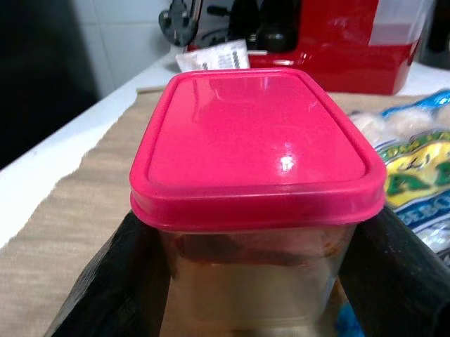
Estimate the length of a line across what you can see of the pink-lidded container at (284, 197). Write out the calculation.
True span ≈ 5.7 cm
Opposite edges: (131, 203), (383, 194)
Apparent span = √((383 − 131)² + (203 − 194)²) = 252 px
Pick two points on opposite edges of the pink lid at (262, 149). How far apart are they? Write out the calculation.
True span ≈ 6.1 cm
Opposite edges: (136, 154), (370, 145)
Apparent span = √((370 − 136)² + (154 − 145)²) = 234 px
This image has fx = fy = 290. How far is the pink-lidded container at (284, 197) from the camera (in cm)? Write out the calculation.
Depth = focal length × true span ÷ apparent span = 290 × 5.7 ÷ 252 = 6.6 cm
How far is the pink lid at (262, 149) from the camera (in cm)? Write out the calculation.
Depth = focal length × true span ÷ apparent span = 290 × 6.1 ÷ 234 = 7.6 cm
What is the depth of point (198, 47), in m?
0.34
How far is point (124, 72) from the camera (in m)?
0.55
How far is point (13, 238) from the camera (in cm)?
14.0
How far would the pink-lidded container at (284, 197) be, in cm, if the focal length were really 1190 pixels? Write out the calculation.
Depth = focal length × true span ÷ apparent span = 1190 × 5.7 ÷ 252 = 26.9 cm
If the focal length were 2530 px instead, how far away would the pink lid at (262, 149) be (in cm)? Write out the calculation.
Depth = focal length × true span ÷ apparent span = 2530 × 6.1 ÷ 234 = 66.0 cm
